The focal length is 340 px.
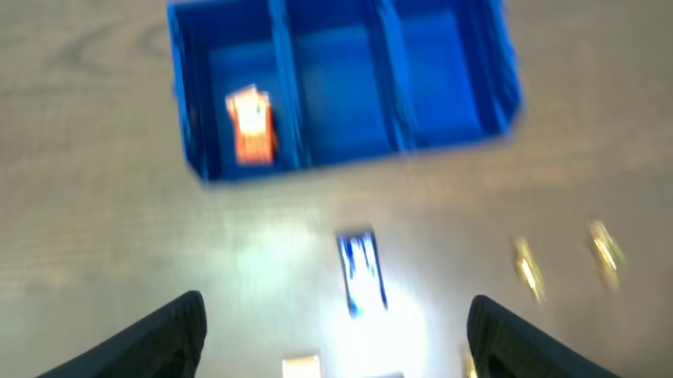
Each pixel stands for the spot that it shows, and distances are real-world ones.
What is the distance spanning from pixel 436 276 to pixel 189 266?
25.9 centimetres

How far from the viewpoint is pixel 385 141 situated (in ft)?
1.21

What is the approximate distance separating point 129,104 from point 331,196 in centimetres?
25.0

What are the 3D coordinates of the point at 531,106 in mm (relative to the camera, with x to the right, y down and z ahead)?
(226, -93, 378)

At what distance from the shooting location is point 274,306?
0.35 metres

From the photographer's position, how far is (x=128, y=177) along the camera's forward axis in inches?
14.54

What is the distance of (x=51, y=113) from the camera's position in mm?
379

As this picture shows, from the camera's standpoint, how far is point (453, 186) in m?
0.37

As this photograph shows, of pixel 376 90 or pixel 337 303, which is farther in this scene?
pixel 376 90

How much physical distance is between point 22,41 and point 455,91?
0.50 m

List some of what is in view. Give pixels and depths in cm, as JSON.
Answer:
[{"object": "table", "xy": [95, 242], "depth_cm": 36.1}]

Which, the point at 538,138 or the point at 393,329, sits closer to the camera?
the point at 393,329

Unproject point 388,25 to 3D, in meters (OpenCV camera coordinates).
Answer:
(0.053, -0.146, 0.301)

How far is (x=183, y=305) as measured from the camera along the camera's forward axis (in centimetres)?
8.8

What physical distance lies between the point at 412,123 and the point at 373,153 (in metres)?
0.08

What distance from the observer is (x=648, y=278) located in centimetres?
35.5

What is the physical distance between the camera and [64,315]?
352 millimetres
